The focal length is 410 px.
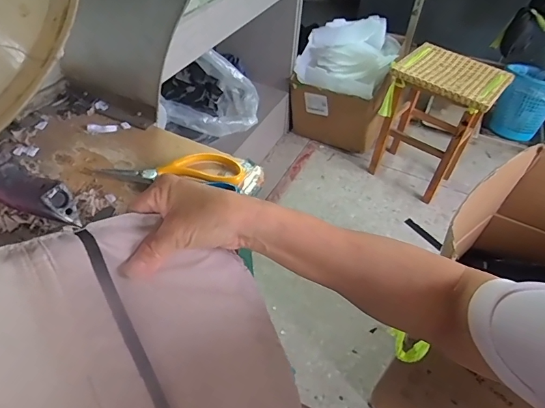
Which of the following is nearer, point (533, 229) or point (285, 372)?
point (285, 372)

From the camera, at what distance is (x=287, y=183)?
5.593ft

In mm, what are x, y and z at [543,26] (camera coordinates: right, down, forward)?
(1027, -675, 1546)

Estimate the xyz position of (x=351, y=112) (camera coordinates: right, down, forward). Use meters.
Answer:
(0.332, -0.386, 1.716)

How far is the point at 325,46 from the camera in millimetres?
1848

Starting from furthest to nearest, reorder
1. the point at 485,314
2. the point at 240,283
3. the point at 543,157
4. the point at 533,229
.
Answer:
the point at 533,229
the point at 543,157
the point at 240,283
the point at 485,314

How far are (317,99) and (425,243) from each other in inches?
29.02

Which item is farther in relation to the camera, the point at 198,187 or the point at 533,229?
the point at 533,229

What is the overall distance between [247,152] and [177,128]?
2.736ft

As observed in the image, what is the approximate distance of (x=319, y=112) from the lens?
1.79 metres

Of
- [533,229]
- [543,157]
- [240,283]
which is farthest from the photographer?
[533,229]

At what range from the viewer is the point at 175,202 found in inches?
13.04

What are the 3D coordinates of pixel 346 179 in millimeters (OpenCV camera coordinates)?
(317, -107, 1746)

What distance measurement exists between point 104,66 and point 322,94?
1237mm

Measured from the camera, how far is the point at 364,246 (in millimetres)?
355

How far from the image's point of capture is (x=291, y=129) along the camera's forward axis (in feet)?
6.35

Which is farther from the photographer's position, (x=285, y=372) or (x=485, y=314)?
(x=285, y=372)

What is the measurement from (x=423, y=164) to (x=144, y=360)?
1.75m

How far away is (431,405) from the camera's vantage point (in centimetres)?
88.7

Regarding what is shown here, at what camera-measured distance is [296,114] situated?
186.8 centimetres

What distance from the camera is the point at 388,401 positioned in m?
0.99

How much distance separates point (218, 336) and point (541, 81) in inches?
76.91

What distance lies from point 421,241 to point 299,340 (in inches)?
25.36
